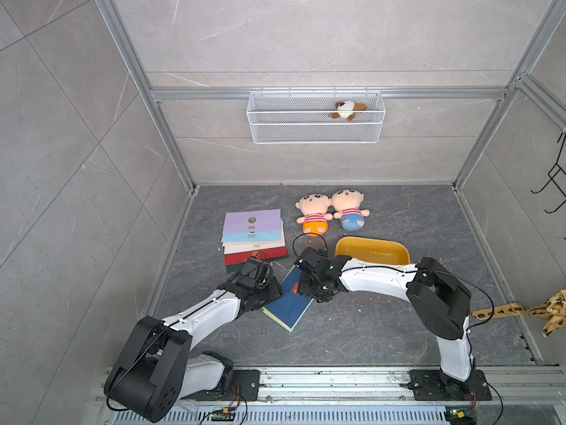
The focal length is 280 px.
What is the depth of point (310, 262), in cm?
72.2
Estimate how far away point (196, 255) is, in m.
1.013
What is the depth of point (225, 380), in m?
0.654
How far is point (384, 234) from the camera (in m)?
1.066
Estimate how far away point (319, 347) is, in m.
0.814
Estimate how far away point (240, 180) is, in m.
1.258
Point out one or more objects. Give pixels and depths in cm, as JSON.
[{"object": "metal mounting rail", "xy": [293, 388], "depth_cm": 75.9}, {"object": "purple envelope", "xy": [258, 219], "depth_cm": 110.4}, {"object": "plush doll blue pants", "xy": [347, 203], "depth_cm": 106.7}]
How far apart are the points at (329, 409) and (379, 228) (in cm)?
61.0
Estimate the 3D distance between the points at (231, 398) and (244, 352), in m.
0.113
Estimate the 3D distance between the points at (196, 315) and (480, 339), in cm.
79.8
